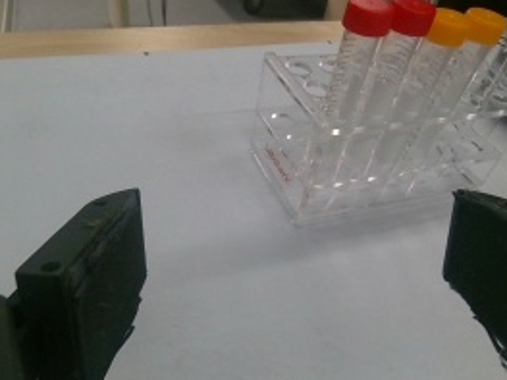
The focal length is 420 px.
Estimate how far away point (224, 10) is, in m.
2.306
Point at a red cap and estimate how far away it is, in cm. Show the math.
Location: (367, 16)
Edge pixels: (347, 9), (390, 23)
Size in pixels = sqrt((390 - 347)**2 + (23 - 9)**2) = 45 px
Real size ~ 1.9 cm
Depth = focal length * real size / size in pixels = 420 * 1.9 / 45 = 17.7 cm
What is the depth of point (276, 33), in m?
0.508
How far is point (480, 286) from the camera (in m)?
0.088
